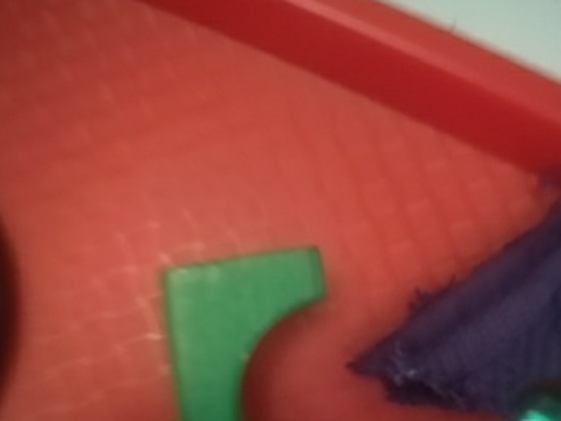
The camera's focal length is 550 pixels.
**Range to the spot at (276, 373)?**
124 mm, roughly.

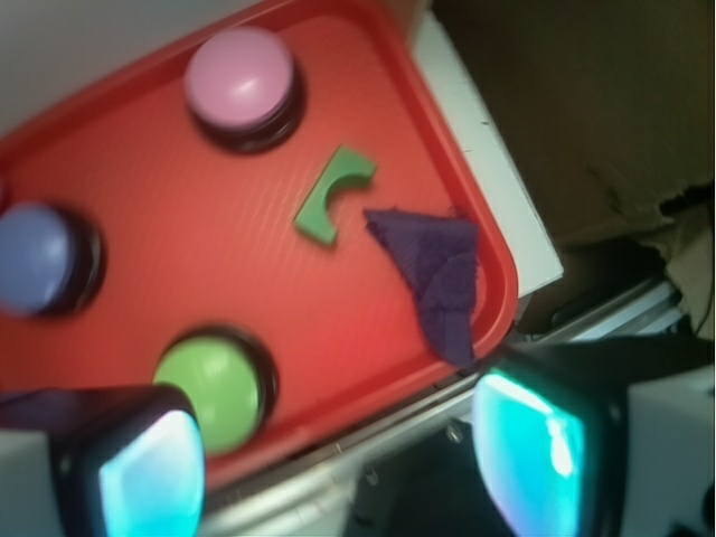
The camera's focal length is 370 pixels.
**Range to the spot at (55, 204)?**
269 mm, roughly.

